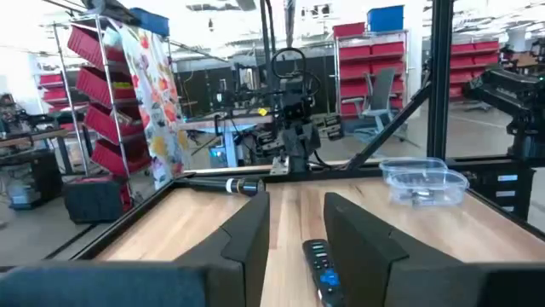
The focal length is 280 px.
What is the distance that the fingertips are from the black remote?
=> About 33.8 centimeters
